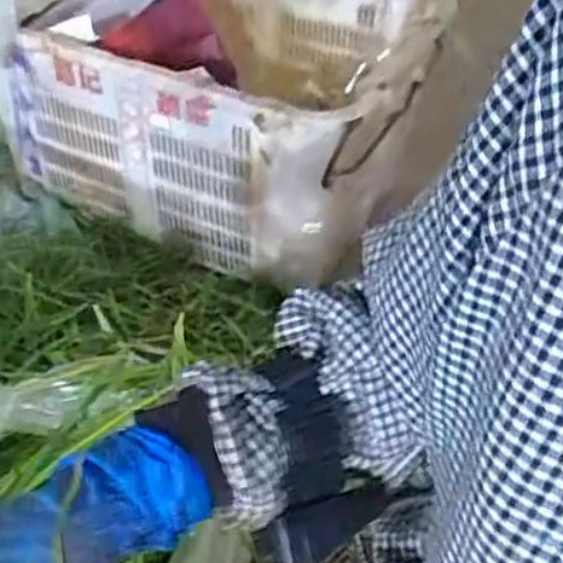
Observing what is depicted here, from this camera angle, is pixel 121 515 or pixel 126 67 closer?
pixel 121 515

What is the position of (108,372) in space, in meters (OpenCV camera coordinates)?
(-0.165, 0.087, 0.713)

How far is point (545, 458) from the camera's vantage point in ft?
0.799

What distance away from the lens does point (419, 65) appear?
115.4 cm

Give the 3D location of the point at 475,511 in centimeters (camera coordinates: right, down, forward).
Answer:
(6.6, 7.9, 26.5)

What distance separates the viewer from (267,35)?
1.396 meters

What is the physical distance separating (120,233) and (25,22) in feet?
1.229

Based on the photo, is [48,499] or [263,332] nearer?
[48,499]

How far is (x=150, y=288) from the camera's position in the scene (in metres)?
1.167

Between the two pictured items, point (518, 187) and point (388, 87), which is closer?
point (518, 187)

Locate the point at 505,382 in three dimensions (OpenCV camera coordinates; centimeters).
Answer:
(7.1, 3.3, 25.1)

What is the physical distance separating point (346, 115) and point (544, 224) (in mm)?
785

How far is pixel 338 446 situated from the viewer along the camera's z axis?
38.1 centimetres

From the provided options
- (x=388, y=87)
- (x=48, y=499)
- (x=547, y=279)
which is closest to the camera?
(x=547, y=279)

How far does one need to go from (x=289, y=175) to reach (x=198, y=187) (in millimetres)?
178

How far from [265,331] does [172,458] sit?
2.470 feet

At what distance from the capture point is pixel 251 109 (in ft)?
3.275

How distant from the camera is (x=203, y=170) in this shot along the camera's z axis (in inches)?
44.66

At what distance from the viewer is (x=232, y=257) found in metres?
1.220

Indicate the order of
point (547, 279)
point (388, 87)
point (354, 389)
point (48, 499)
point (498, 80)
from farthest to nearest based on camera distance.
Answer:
point (388, 87)
point (354, 389)
point (48, 499)
point (498, 80)
point (547, 279)

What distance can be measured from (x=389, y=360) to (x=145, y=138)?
88.3 cm

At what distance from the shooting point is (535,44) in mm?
257

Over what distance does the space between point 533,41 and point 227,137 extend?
2.726 ft
